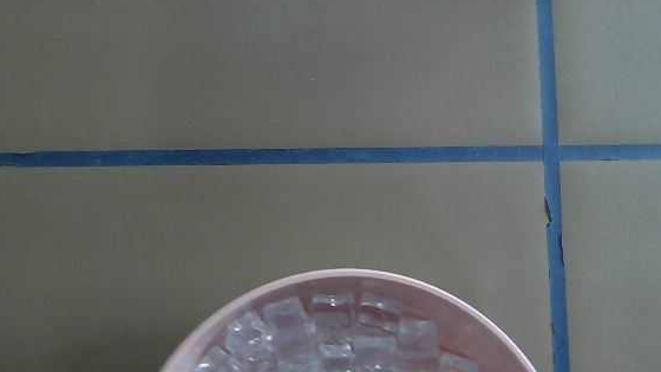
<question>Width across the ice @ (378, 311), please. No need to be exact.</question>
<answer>22mm.</answer>
